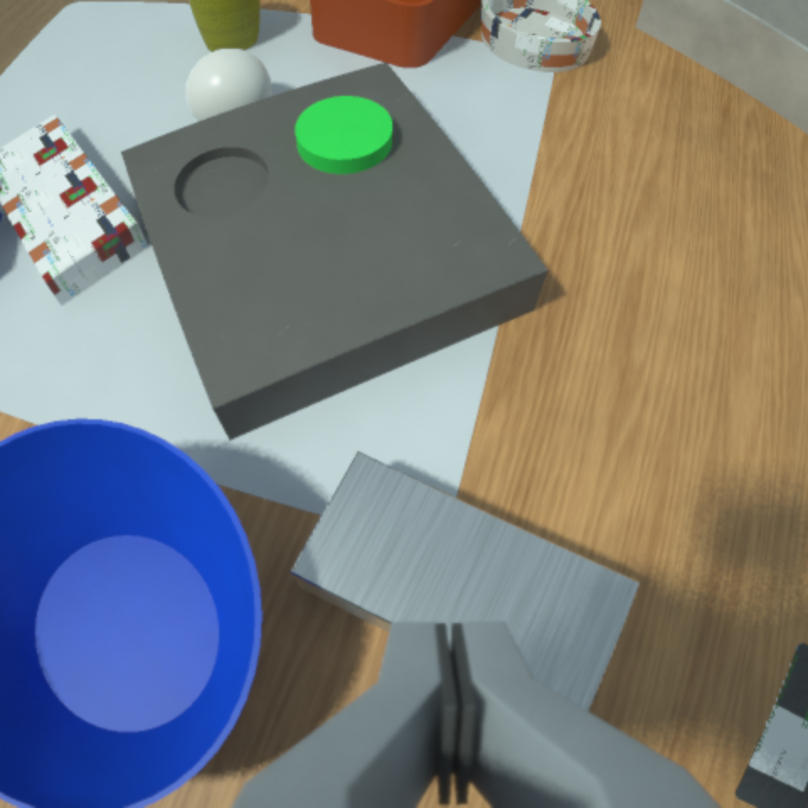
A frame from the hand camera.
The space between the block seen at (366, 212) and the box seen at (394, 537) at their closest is 4.5 centimeters.
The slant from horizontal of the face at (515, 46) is 86 degrees.
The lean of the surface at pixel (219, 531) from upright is 22 degrees.
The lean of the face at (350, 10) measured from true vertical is 0 degrees.
